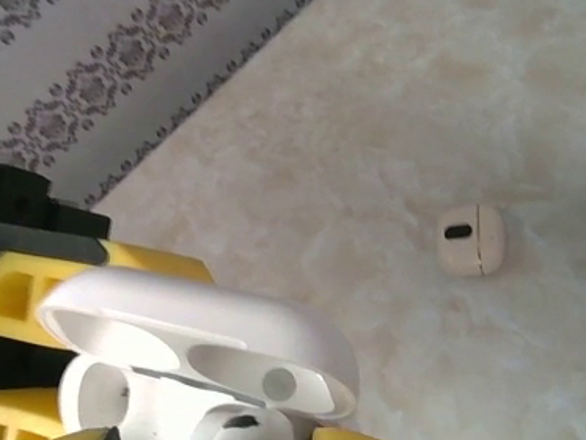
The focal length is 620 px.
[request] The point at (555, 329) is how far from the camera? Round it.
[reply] The camera is 42 centimeters from the point at (555, 329).
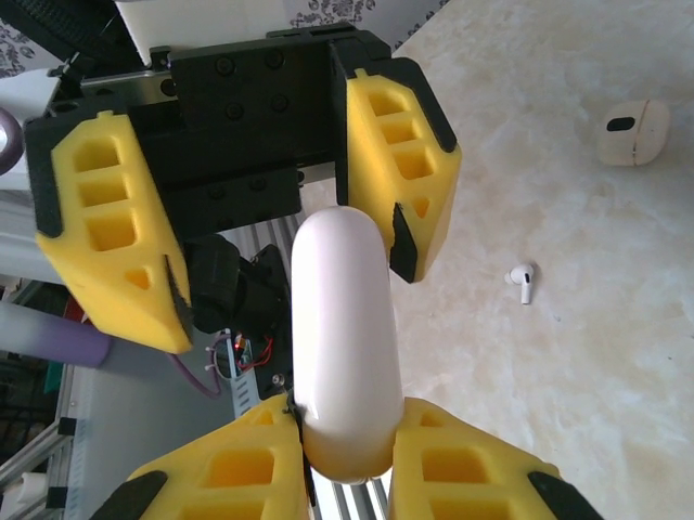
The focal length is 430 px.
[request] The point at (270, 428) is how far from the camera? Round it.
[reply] The camera is 8 centimeters from the point at (270, 428).
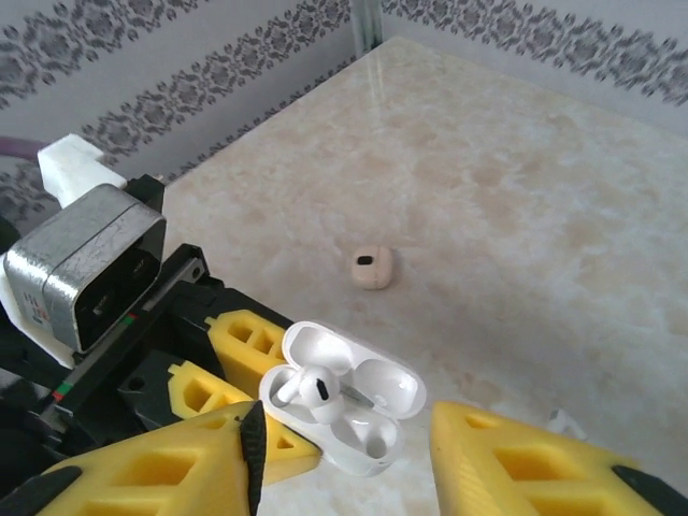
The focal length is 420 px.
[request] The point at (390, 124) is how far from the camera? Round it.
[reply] The camera is 63 centimeters from the point at (390, 124).
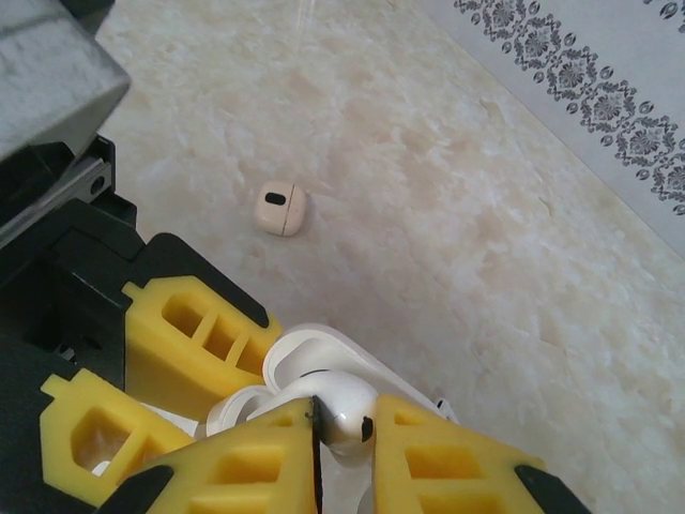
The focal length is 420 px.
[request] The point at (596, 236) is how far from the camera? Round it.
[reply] The camera is 51 centimeters from the point at (596, 236).
